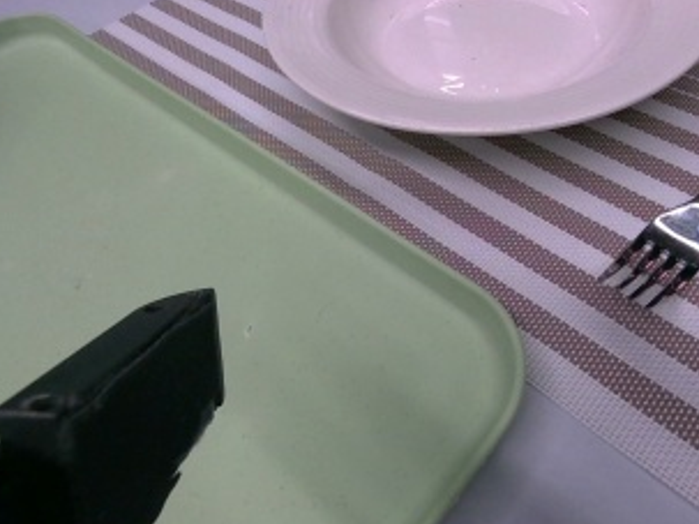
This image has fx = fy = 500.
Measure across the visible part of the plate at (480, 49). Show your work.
Actual span: about 16.5 cm
Edge pixels: (277, 63), (693, 63)
Span in pixels = 693 - 277 = 416 px
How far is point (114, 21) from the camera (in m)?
0.314
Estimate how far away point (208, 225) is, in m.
0.210
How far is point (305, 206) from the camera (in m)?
0.208
